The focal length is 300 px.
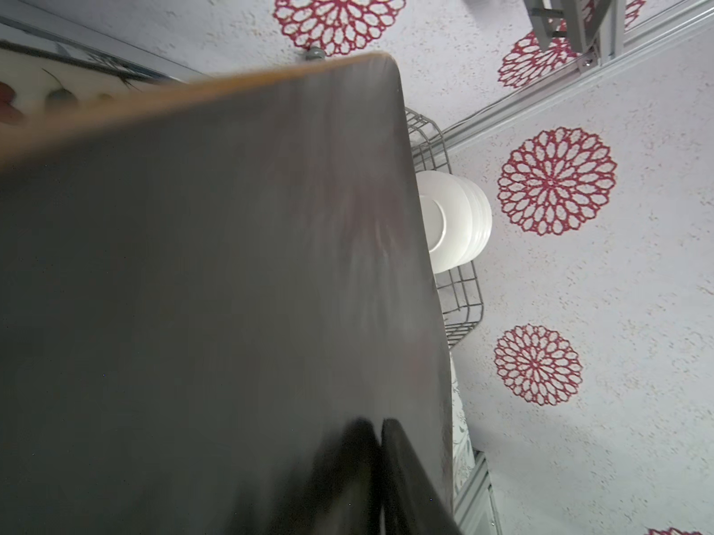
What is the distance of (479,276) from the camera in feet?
2.479

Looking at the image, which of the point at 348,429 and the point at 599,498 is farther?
the point at 599,498

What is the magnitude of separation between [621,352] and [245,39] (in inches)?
32.16

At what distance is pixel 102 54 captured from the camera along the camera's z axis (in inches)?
11.93

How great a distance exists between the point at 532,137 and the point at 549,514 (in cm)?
79.6

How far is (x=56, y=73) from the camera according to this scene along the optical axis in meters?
0.237

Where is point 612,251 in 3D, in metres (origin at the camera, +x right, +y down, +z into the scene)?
(0.494, -0.029, 0.594)

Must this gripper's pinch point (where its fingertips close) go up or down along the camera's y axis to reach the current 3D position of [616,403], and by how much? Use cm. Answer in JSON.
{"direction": "down", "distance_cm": 20.2}

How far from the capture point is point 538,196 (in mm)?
666

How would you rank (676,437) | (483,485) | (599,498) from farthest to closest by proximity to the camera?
1. (483,485)
2. (599,498)
3. (676,437)

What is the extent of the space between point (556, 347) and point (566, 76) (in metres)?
0.519

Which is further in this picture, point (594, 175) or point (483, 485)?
point (483, 485)

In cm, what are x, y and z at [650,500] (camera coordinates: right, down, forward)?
(55.6, 41.2, 58.8)

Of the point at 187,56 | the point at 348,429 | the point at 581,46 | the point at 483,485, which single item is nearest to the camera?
the point at 348,429

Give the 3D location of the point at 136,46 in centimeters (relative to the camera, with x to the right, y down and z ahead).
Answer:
(-26.0, -24.5, 34.3)

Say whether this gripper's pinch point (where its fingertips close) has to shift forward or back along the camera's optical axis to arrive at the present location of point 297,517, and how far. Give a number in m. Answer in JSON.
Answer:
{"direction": "back", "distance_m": 0.022}

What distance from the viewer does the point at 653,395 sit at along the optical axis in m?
0.575

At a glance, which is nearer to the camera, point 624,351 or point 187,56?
point 187,56

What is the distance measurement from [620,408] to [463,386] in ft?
1.017

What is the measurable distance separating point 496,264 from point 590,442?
39.1cm

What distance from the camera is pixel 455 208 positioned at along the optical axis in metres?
0.514

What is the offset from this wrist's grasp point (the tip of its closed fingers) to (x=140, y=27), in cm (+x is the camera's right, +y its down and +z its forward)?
(-24.2, -30.7, 23.7)

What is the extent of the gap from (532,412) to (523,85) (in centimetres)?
67.4

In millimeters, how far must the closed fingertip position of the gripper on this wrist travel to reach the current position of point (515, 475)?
861

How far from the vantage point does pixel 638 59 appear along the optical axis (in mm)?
549

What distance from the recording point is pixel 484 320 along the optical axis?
29.74 inches

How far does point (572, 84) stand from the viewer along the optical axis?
23.59 inches
